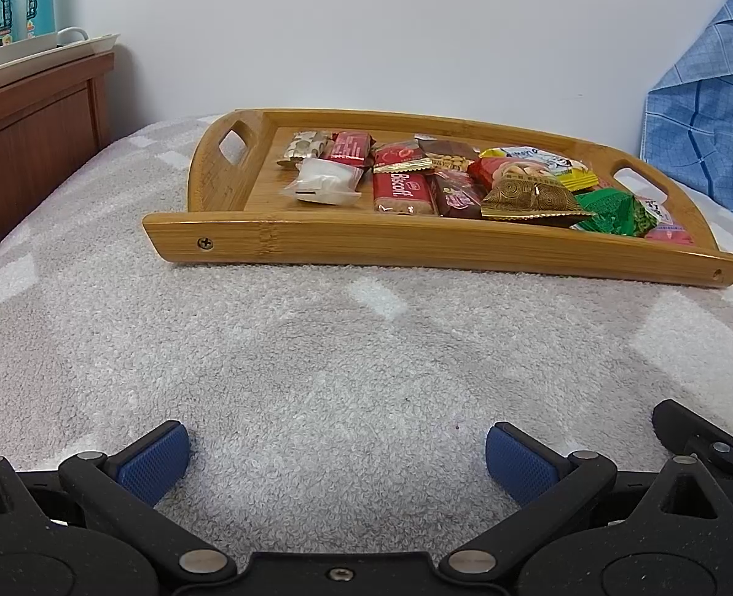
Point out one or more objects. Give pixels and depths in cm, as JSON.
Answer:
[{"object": "red Biscoff bar", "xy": [402, 190], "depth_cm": 27.4}, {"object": "gold wrapper", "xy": [528, 202], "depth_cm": 23.6}, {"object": "white packet", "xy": [326, 184], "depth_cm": 25.5}, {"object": "green wrapper", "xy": [609, 211], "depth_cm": 24.8}, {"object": "wooden tray", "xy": [402, 247], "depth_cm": 22.2}]

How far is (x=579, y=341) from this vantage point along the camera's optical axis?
0.20 metres

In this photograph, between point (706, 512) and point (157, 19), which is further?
point (157, 19)

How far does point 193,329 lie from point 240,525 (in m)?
0.09

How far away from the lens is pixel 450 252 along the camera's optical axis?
0.737 ft

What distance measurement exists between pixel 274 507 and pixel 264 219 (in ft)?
0.43

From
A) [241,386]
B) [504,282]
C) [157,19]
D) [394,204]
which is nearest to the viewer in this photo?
[241,386]

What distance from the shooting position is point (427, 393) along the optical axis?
0.17m

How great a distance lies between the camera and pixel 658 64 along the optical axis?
573 mm

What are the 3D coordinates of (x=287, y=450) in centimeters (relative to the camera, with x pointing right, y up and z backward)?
(-2.6, -5.1, -14.6)

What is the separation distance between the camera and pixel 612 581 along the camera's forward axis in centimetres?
4.9

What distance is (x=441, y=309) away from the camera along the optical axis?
0.21m

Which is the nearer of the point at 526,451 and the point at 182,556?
the point at 182,556

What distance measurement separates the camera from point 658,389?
0.18 metres

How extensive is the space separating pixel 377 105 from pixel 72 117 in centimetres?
40.6

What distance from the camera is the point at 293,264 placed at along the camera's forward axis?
0.23m

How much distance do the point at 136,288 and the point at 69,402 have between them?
75 mm

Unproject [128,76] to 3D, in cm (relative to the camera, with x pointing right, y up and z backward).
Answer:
(-34.0, 32.8, -54.6)
